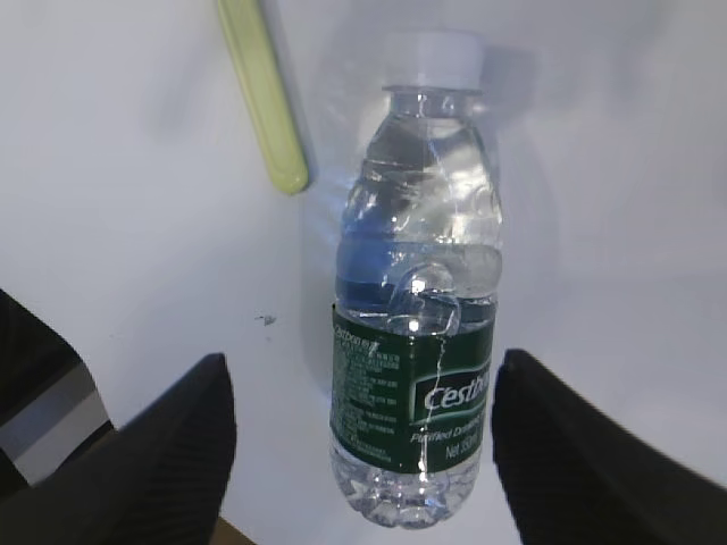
Depth estimate for the surface at 613,436, please. Report lengths in mm. Answer in JSON. -> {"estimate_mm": 84}
Estimate the camera's range to the surface at 464,237. Report lengths in mm. Answer in JSON. -> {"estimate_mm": 182}
Please give distance of the surface at 232,497 from the surface at 613,436. Report lengths in mm. Answer in JSON. -> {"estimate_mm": 239}
